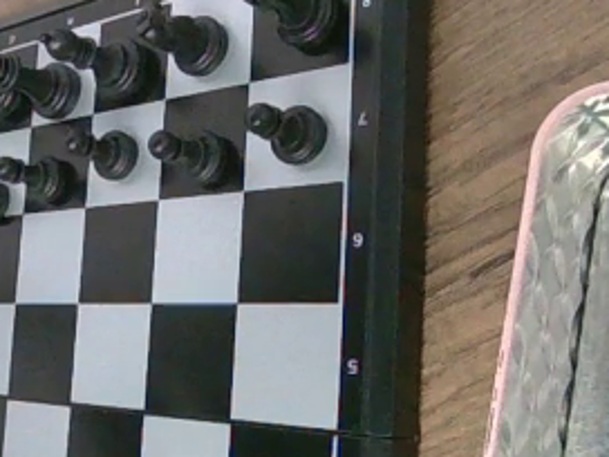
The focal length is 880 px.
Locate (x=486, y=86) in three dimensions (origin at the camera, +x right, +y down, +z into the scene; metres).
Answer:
(0.045, -0.036, 0.232)

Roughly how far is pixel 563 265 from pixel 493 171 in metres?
0.042

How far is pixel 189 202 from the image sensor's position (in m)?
0.257

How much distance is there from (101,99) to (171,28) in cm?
5.0

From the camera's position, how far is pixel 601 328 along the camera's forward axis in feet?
0.671

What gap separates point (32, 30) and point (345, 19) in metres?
0.131

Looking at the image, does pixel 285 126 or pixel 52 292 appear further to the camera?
pixel 52 292

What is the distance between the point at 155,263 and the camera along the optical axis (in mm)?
260

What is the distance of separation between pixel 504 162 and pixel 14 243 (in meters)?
0.167

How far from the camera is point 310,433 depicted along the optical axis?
0.223 meters

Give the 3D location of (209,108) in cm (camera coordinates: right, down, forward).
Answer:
(-2.8, -3.5, 25.9)

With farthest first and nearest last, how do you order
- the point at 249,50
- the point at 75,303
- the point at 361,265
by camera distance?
the point at 75,303 → the point at 249,50 → the point at 361,265

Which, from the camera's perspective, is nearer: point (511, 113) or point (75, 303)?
point (511, 113)

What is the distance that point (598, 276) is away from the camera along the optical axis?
0.207m

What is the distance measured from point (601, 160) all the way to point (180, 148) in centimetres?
10.9

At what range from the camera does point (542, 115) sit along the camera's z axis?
0.223m

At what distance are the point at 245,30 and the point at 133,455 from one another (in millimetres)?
129

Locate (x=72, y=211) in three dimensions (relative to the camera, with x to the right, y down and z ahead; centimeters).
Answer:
(-7.7, -0.6, 28.3)

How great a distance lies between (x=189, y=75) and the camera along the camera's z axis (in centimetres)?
26.5

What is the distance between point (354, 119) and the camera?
232 mm

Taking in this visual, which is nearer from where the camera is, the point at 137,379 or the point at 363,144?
the point at 363,144

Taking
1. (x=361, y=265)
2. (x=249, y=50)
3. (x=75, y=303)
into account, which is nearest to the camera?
(x=361, y=265)

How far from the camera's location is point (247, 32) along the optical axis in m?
0.257
